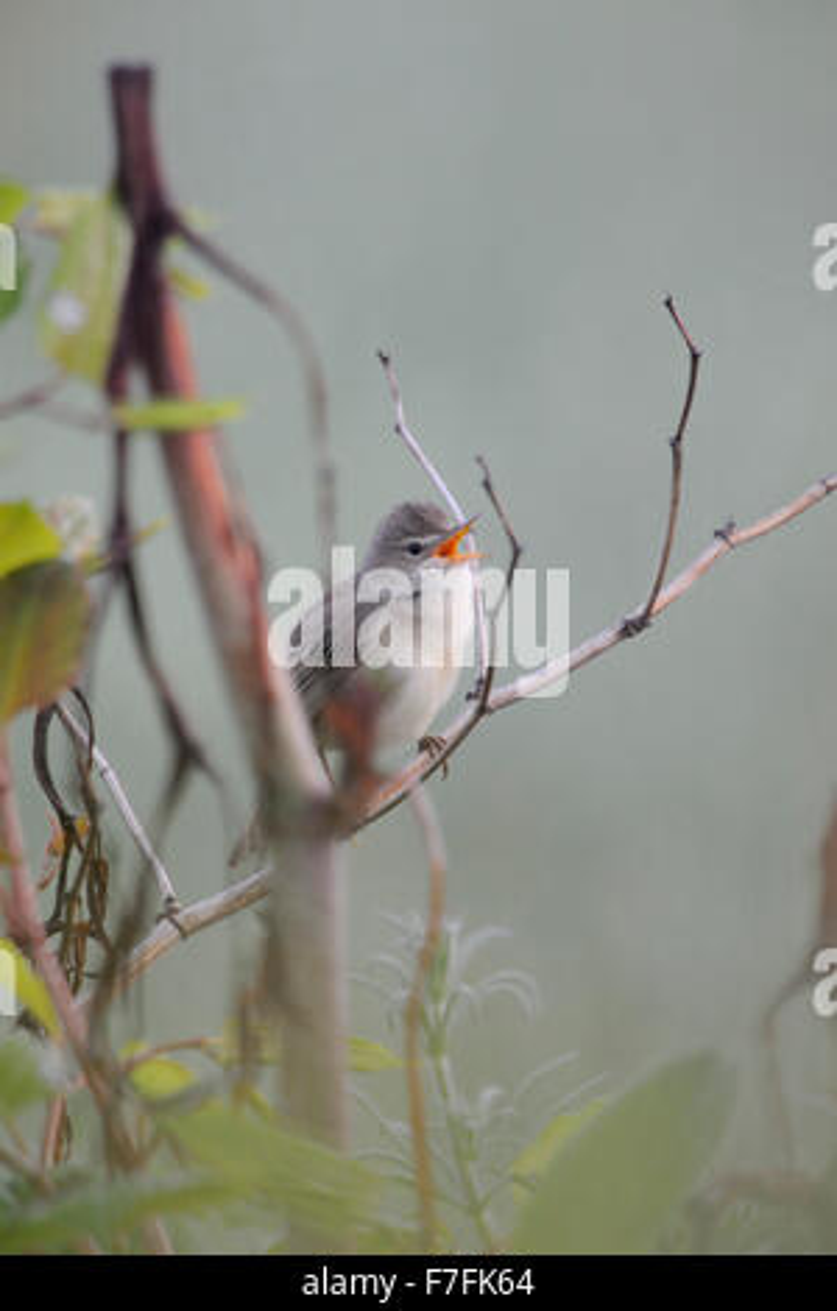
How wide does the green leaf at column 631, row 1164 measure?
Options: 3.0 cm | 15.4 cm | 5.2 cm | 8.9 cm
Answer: 3.0 cm
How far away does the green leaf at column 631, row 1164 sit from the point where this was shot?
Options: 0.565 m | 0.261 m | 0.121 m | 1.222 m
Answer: 0.565 m
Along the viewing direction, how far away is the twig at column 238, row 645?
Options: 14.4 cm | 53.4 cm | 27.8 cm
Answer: 53.4 cm
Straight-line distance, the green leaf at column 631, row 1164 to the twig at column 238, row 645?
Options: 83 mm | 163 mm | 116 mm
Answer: 163 mm
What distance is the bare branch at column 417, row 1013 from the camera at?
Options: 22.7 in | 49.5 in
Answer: 22.7 in
